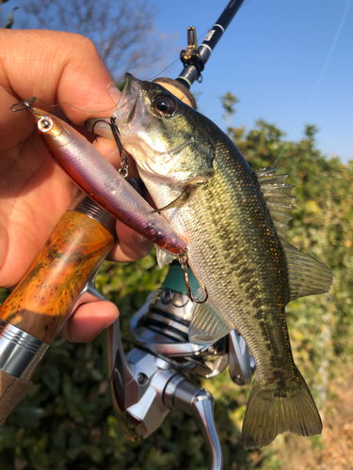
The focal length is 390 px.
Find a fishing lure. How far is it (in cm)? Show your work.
Location: (100, 179)
Edges: (21, 101), (179, 252)
Size in the image = sqrt((179 - 21)**2 + (252 - 101)**2) = 219 px
Actual size ~ 6.4 cm
Distance = focal length * actual size / size in the image = 390 * 6.4 / 219 = 11.4 cm
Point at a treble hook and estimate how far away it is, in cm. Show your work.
Location: (187, 281)
Edges: (182, 251), (192, 301)
Size in the image = sqrt((192 - 182)**2 + (301 - 251)**2) = 51 px
Actual size ~ 1.7 cm
Distance = focal length * actual size / size in the image = 390 * 1.7 / 51 = 13.0 cm
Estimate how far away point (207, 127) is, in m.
0.14
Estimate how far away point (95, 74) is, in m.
0.14
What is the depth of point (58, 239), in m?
0.14
